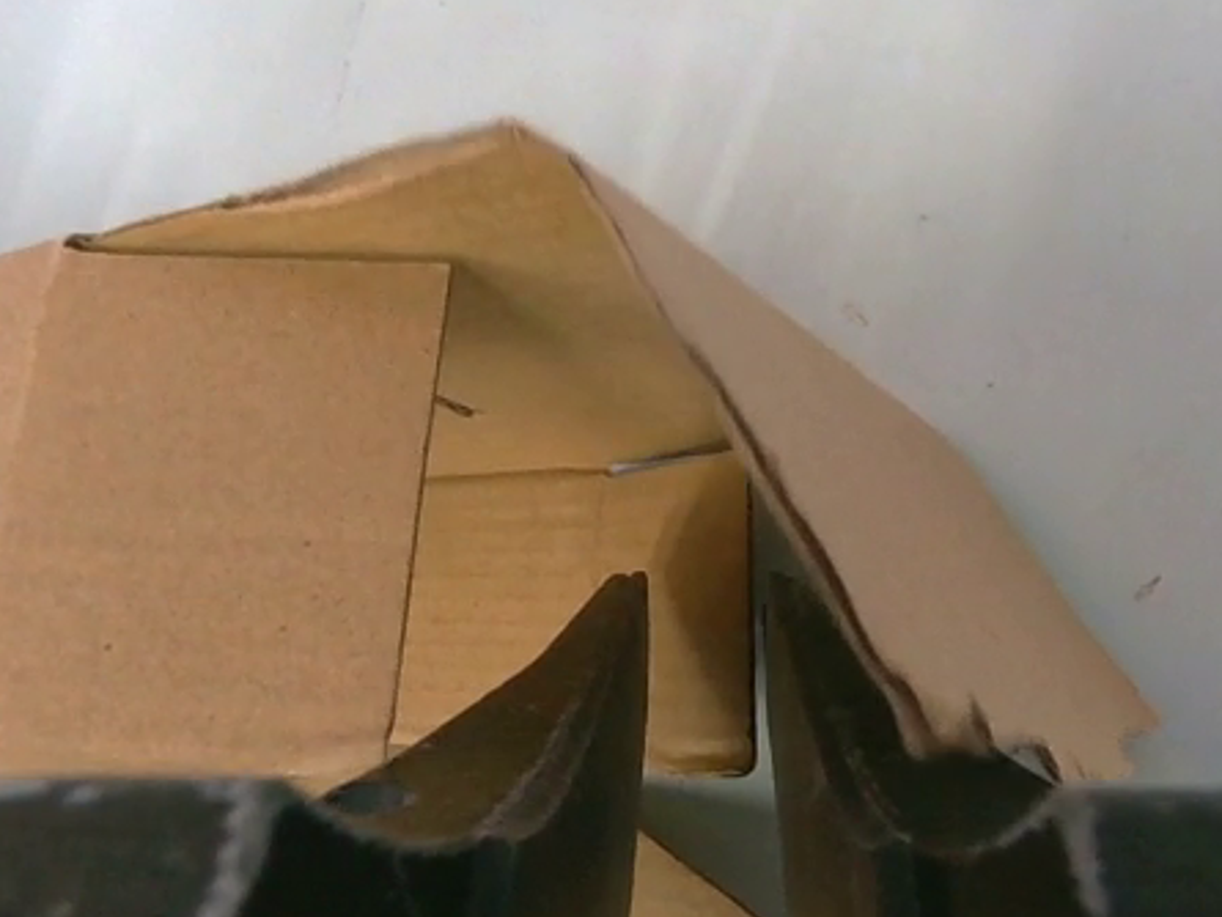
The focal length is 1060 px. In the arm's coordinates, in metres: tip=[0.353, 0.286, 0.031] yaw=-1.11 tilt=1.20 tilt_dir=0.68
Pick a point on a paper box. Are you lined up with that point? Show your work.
Paper box: pixel (234, 484)
Going straight down, the gripper lands at: (709, 579)
Gap right in the image ≈ -0.018 m
Gap up in the image ≈ 0.002 m
Image right, in the arm's axes = (cos(yaw), sin(yaw)) = (cos(-1.11), sin(-1.11)) = (0.445, -0.896)
Image up, in the arm's axes = (-sin(yaw), cos(yaw)) = (0.896, 0.445)
Move = gap right × image right + gap up × image up = -0.018 × (0.445, -0.896) + 0.002 × (0.896, 0.445) = (-0.006, 0.017) m
New position = tip + move = (0.353, 0.286) + (-0.006, 0.017) = (0.347, 0.303) m
Length of the move = √((-0.006)² + 0.017²) = 0.018 m
Lined up (within 0.02 m)? 0.018 < 0.02, so yes
